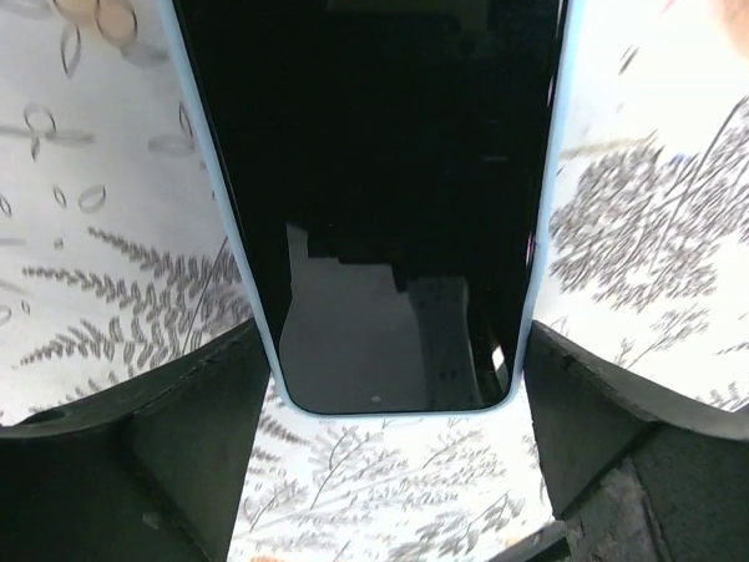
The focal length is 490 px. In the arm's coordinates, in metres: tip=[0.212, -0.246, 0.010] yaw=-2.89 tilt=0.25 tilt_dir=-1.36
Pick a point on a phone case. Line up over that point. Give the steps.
Phone case: pixel (206, 151)
Where the gripper would land: (394, 330)
Offset right in the picture ≈ -0.041 m
Offset up in the picture ≈ 0.061 m
Picture right, in the arm's axes = (cos(yaw), sin(yaw)) = (cos(-2.89), sin(-2.89)) = (-0.969, -0.249)
Picture up, in the arm's axes = (-sin(yaw), cos(yaw)) = (0.249, -0.969)
Move = offset right * picture right + offset up * picture up = -0.041 * (-0.969, -0.249) + 0.061 * (0.249, -0.969) = (0.055, -0.049) m
Goal = tip + move = (0.212, -0.246) + (0.055, -0.049) = (0.267, -0.295) m
Length of the move = sqrt(0.055^2 + (-0.049)^2) = 0.074 m
Lined up before the move (within 0.02 m)? 0.074 >= 0.02, so no
